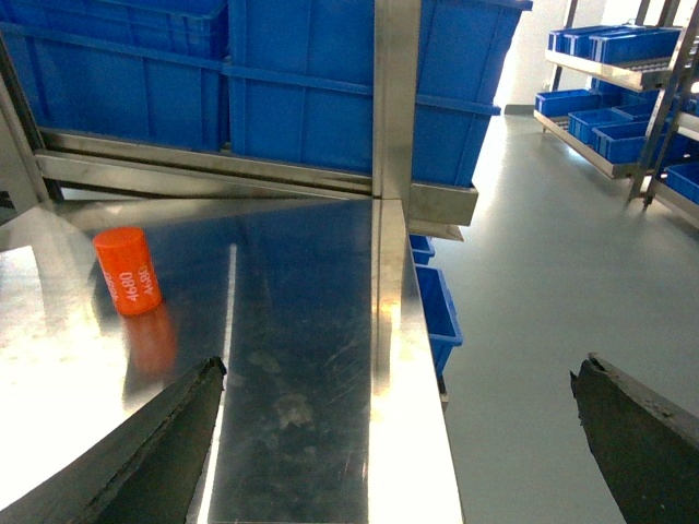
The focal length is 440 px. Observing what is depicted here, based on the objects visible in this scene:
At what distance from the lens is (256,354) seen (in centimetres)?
41.8

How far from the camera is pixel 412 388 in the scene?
0.382 meters

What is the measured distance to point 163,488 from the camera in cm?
7.9

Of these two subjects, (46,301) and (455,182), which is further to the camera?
(455,182)

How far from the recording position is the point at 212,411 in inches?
3.87

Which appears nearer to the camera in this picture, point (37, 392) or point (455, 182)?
point (37, 392)

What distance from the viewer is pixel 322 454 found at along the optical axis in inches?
12.68

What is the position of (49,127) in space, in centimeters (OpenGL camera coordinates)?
(-59.2, 28.0, -84.7)

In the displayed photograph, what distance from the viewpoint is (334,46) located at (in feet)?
2.324

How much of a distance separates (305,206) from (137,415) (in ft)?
2.205

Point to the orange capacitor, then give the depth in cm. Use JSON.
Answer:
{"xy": [126, 272], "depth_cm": 44.2}

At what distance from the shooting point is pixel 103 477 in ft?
0.221

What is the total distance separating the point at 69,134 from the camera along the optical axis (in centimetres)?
76.4

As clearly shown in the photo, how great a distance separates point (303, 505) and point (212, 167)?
640 mm

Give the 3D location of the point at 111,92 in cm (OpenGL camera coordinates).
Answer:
(-44.9, 33.1, -80.6)

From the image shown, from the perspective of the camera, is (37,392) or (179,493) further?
(37,392)

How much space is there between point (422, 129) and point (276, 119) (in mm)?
257

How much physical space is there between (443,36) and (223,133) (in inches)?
17.57
